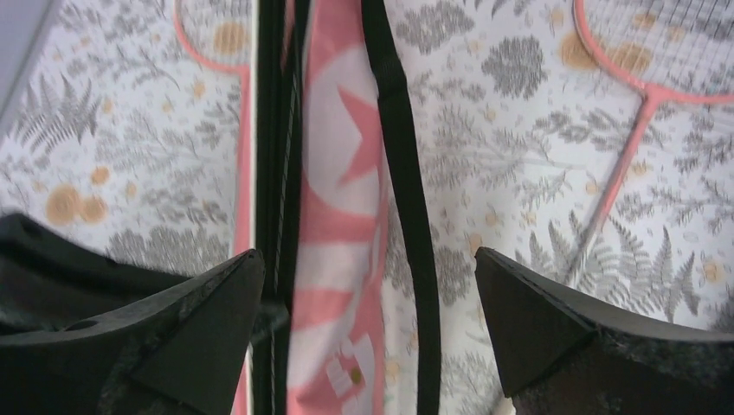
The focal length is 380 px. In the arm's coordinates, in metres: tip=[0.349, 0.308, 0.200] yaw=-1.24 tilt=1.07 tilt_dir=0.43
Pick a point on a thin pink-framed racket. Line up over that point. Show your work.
Thin pink-framed racket: at (659, 42)
Where the gripper would land: (410, 270)
Gap right in the picture ≈ 0.224 m
Gap up in the picture ≈ 0.196 m
Picture right, in the arm's axes = (cos(yaw), sin(yaw)) = (cos(-1.24), sin(-1.24)) = (0.325, -0.946)
Picture up, in the arm's axes = (-sin(yaw), cos(yaw)) = (0.946, 0.325)
Move = gap right · picture right + gap up · picture up = 0.224 · (0.325, -0.946) + 0.196 · (0.946, 0.325) = (0.258, -0.148) m
Goal = tip + move = (0.349, 0.308) + (0.258, -0.148) = (0.607, 0.160) m
Length of the move = √(0.258² + (-0.148)²) = 0.297 m
Lined up before moving (within 0.02 m)? 0.297 ≥ 0.02, so no
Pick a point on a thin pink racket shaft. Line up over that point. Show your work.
Thin pink racket shaft: at (653, 101)
Where the gripper would land: (410, 270)
Gap right in the picture ≈ 0.208 m
Gap up in the picture ≈ 0.137 m
Picture right, in the arm's axes = (cos(yaw), sin(yaw)) = (cos(-1.24), sin(-1.24)) = (0.325, -0.946)
Picture up, in the arm's axes = (-sin(yaw), cos(yaw)) = (0.946, 0.325)
Move = gap right · picture right + gap up · picture up = 0.208 · (0.325, -0.946) + 0.137 · (0.946, 0.325) = (0.197, -0.152) m
Goal = tip + move = (0.349, 0.308) + (0.197, -0.152) = (0.546, 0.156) m
Length of the move = √(0.197² + (-0.152)²) = 0.249 m
Lined up before moving (within 0.02 m)? 0.249 ≥ 0.02, so no
